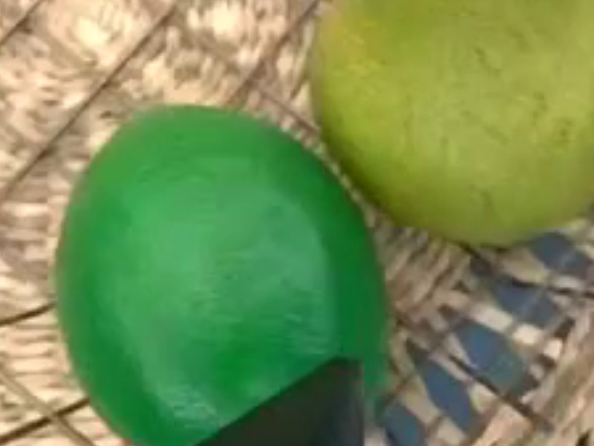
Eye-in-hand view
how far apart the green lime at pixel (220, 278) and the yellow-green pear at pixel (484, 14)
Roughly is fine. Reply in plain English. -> It's about 0.07m.
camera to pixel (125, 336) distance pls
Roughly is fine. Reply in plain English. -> Roughly 0.18m from the viewpoint.
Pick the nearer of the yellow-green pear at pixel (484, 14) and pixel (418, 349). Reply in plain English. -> Pretty sure it's the yellow-green pear at pixel (484, 14).
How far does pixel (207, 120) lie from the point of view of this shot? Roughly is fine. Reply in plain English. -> Somewhere near 0.19m.
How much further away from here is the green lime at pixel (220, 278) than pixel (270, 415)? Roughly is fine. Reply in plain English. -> Just about 0.08m.
